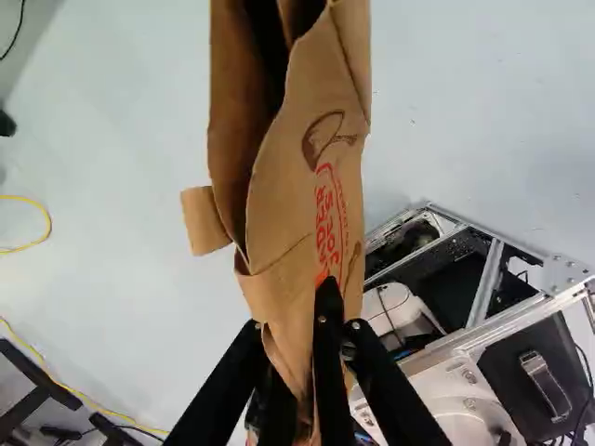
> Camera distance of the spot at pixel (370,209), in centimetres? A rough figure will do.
~81 cm
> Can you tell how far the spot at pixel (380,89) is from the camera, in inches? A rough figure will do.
~27 in
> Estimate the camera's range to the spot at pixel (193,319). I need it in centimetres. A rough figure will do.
~101 cm
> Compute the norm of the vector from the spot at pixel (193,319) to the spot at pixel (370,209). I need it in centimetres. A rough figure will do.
~92 cm
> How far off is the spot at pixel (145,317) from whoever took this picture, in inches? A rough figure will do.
~41 in
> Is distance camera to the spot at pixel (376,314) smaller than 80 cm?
yep
